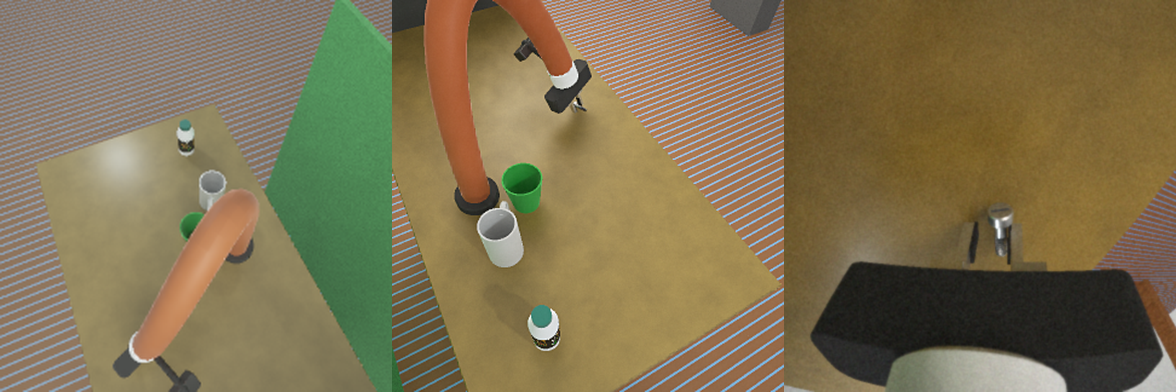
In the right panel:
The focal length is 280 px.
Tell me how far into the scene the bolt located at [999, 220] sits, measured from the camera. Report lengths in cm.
roughly 15.2 cm
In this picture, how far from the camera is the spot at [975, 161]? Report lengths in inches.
roughly 5.7 in
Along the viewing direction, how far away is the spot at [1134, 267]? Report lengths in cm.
roughly 209.0 cm
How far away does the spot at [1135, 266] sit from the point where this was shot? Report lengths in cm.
roughly 208.2 cm
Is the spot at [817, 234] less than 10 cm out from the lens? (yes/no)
no
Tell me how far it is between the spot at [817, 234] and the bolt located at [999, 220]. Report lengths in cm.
roughly 11.9 cm
